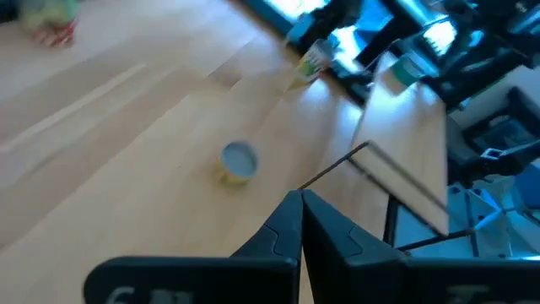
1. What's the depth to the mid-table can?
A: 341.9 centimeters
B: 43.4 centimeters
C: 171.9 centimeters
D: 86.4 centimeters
B
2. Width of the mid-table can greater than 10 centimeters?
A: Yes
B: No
B
